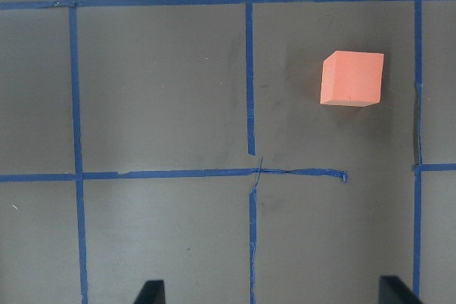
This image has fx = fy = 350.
<question>Determine if the orange block at 352,73 is positioned left of the end effector. True or false?</question>
<answer>false</answer>
<question>Forward gap along the approach axis between gripper tips and the orange block at 352,73? Measure in cm. Number only.</question>
<answer>28.5</answer>
<question>Measure how far the orange block at 352,73 sits above or below the gripper's centerline in the wrist view. Measure in cm.</question>
<answer>13.5 up</answer>
